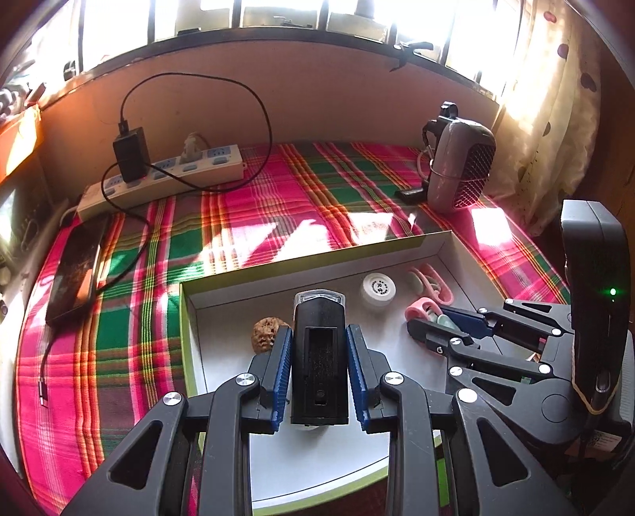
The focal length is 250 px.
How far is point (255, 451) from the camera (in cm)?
11.3
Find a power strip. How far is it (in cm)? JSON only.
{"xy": [205, 176], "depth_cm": 27.2}
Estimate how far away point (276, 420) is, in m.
0.07
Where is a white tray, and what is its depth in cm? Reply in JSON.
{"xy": [310, 262], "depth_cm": 17.7}
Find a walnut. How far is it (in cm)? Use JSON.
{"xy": [264, 334], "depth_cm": 14.1}
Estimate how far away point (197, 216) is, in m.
0.24
